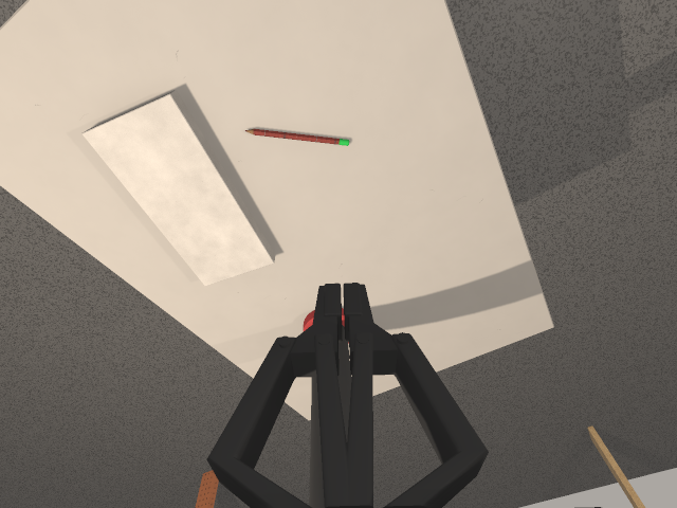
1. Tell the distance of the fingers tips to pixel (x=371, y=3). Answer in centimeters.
31.9 cm in a straight line.
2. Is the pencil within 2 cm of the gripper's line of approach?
nope
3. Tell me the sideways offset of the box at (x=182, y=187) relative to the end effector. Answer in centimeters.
Should be 18.5 cm to the left.
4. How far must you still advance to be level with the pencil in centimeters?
28.8 cm in the pointing direction.
